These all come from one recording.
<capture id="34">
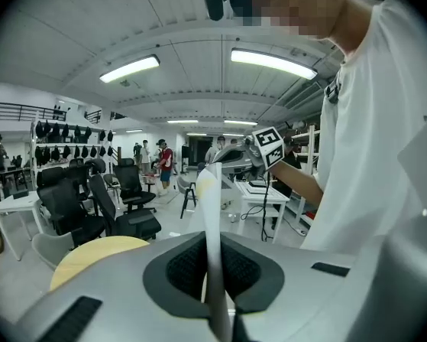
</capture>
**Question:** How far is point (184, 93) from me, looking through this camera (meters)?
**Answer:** 2.77 metres.

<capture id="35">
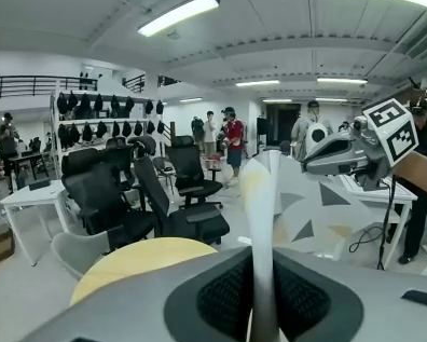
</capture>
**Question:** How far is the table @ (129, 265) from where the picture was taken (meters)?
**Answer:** 0.59 metres.

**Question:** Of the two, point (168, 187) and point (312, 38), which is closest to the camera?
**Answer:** Point (312, 38).

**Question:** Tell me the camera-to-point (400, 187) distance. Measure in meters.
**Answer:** 0.82 metres.

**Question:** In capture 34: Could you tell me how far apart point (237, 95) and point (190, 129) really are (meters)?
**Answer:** 2.68 metres.

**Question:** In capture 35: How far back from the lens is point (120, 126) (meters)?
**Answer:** 2.77 metres.

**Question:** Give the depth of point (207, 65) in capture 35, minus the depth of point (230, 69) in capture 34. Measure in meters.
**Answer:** 1.98 metres.

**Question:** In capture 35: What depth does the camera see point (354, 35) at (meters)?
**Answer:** 1.49 metres.

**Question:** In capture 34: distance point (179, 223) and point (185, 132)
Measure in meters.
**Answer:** 4.01 metres.

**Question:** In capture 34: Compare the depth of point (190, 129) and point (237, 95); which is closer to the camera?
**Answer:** Point (237, 95).

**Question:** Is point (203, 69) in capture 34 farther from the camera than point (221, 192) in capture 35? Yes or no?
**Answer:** No.

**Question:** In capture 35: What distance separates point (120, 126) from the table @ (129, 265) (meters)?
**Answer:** 2.75 metres.

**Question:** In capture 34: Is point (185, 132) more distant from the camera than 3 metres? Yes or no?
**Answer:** Yes.

